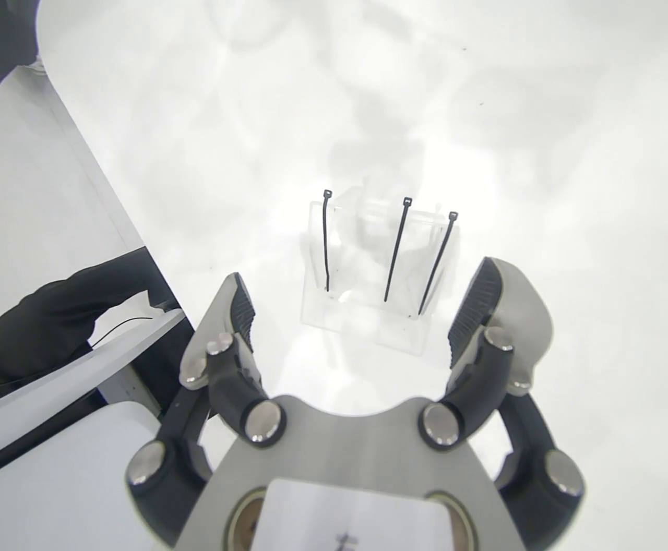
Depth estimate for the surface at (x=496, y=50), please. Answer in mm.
141mm

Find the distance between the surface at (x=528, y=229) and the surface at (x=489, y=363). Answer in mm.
135mm

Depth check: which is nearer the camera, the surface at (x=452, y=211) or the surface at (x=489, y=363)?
The surface at (x=489, y=363)

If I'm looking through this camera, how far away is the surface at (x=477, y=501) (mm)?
48mm

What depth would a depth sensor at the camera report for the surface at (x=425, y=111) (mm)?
157mm

